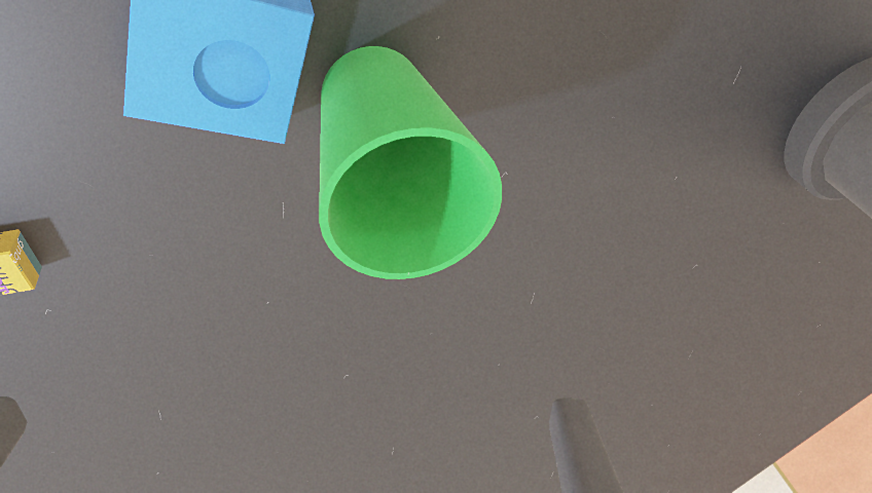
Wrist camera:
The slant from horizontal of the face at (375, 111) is 84°.
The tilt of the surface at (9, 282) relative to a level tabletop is 0°.
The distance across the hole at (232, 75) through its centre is 0.029 m.
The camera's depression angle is 47°.
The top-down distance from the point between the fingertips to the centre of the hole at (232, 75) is 0.011 m.
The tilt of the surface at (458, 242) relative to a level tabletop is 83°.
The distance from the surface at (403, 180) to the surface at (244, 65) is 0.081 m.
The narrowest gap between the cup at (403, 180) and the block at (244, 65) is 0.012 m.
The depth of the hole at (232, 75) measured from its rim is 0.003 m.
